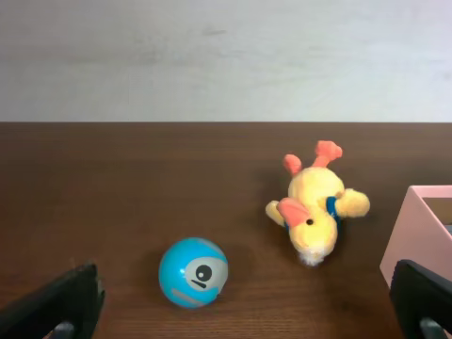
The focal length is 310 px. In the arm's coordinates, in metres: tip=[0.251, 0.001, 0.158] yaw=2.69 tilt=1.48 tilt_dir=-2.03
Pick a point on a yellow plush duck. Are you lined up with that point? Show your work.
Yellow plush duck: pixel (320, 202)
Going straight down, the gripper lands: below the image
Error right in the image ≈ 0.079 m
Error up in the image ≈ 0.197 m
Image right, in the arm's axes = (cos(yaw), sin(yaw)) = (cos(2.69), sin(2.69)) = (-0.900, 0.436)
Image up, in the arm's axes = (-sin(yaw), cos(yaw)) = (-0.436, -0.900)
Move = error right × image right + error up × image up = 0.079 × (-0.900, 0.436) + 0.197 × (-0.436, -0.900) = (-0.157, -0.143) m
Goal = tip + move = (0.251, 0.001) + (-0.157, -0.143) = (0.094, -0.142) m
Length of the move = √((-0.157)² + (-0.143)²) = 0.212 m
Lined up (within 0.02 m)? 0.212 ≥ 0.02, so no
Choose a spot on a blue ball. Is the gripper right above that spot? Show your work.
Blue ball: pixel (193, 268)
Going straight down, the gripper lands: below the image
Error right in the image ≈ -0.041 m
Error up in the image ≈ 0.101 m
Image right, in the arm's axes = (cos(yaw), sin(yaw)) = (cos(2.69), sin(2.69)) = (-0.900, 0.436)
Image up, in the arm's axes = (-sin(yaw), cos(yaw)) = (-0.436, -0.900)
Move = error right × image right + error up × image up = -0.041 × (-0.900, 0.436) + 0.101 × (-0.436, -0.900) = (-0.007, -0.109) m
Goal = tip + move = (0.251, 0.001) + (-0.007, -0.109) = (0.244, -0.108) m
Length of the move = √((-0.007)² + (-0.109)²) = 0.109 m
Lined up (within 0.02 m)? 0.109 ≥ 0.02, so no
